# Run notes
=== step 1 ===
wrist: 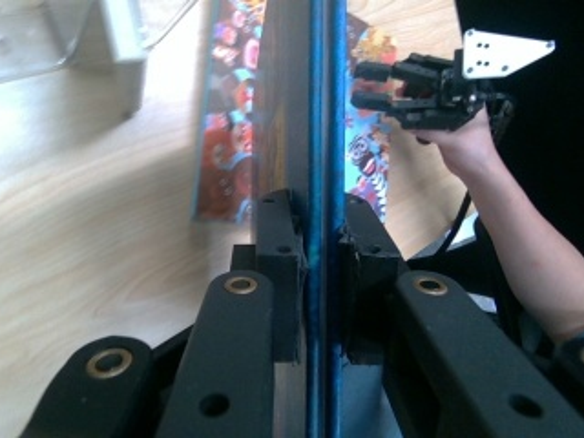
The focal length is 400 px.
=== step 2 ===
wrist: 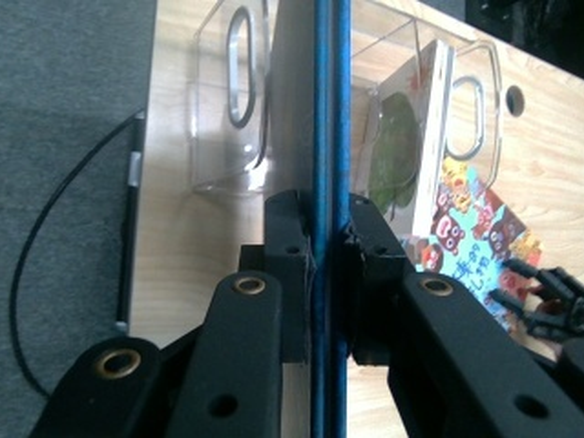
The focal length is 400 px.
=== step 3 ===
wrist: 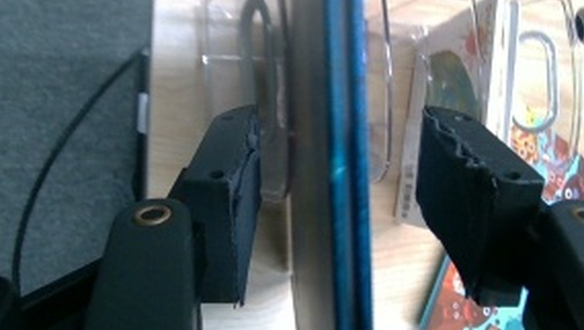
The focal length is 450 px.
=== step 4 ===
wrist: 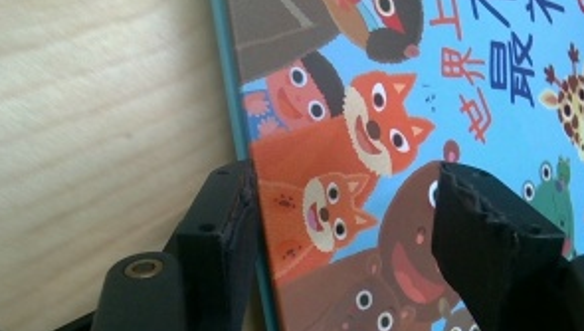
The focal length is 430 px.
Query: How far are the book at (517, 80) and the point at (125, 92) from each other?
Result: Around 147 mm.
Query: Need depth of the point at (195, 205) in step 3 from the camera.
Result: Roughly 78 mm from the viewpoint.
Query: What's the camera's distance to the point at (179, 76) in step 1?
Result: Close to 367 mm.
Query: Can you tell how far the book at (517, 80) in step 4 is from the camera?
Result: The camera is 171 mm from the book at (517, 80) in step 4.
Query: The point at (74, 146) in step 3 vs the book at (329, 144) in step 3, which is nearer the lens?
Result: The book at (329, 144) in step 3.
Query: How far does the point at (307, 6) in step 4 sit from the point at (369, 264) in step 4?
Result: Around 72 mm, point to point.
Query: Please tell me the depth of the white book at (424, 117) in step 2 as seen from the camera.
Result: It's 348 mm away.
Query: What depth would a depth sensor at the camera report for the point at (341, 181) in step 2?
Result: Estimated at 91 mm.
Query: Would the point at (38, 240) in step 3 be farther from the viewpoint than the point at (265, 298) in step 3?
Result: Yes
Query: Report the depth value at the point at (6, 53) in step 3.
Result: 835 mm from the camera.
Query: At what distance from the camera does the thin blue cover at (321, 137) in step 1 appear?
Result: Estimated at 88 mm.
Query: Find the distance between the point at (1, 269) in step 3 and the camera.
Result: Somewhere near 845 mm.
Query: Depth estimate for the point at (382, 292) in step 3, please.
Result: It's roughly 429 mm from the lens.
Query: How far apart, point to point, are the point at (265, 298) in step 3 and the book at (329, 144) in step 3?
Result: I get 323 mm.
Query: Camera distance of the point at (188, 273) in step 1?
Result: Estimated at 371 mm.
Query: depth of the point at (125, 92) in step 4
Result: I'd estimate 111 mm.
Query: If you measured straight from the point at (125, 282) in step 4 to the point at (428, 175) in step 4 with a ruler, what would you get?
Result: They're about 102 mm apart.
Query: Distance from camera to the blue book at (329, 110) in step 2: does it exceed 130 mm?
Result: No
